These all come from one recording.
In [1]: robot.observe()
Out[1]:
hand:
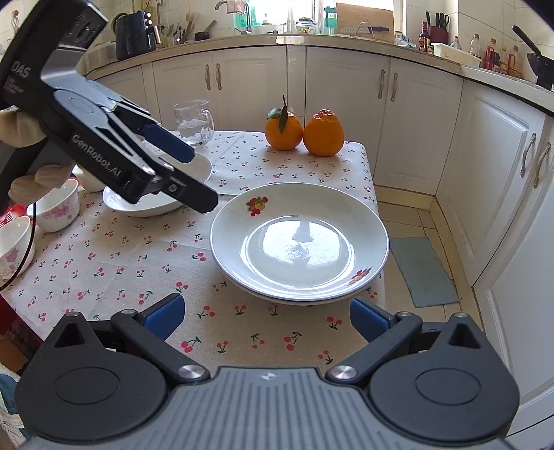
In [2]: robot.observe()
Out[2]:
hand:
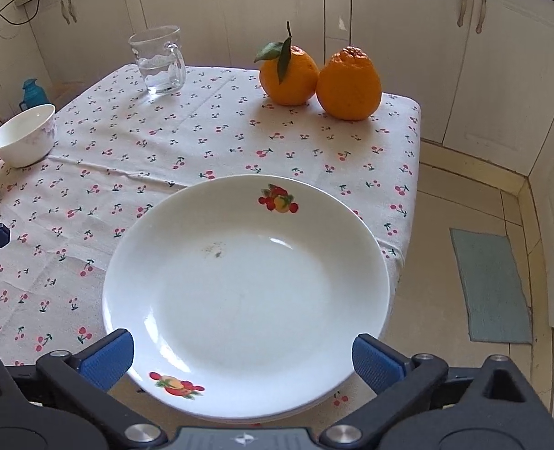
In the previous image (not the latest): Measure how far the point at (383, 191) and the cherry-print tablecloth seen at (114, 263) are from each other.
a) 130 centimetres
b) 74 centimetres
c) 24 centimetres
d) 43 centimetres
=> a
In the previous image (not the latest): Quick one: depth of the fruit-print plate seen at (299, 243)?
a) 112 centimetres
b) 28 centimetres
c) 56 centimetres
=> b
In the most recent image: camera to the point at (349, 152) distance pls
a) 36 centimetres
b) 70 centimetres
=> a
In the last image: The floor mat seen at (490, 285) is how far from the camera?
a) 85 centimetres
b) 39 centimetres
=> a
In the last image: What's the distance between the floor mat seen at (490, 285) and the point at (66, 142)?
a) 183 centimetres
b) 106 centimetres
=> b
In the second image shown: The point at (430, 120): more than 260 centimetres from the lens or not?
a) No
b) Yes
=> a
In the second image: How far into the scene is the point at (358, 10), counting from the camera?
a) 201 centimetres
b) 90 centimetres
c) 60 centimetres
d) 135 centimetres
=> b
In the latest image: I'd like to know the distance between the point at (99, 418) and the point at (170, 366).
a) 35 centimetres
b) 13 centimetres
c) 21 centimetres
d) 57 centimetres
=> b
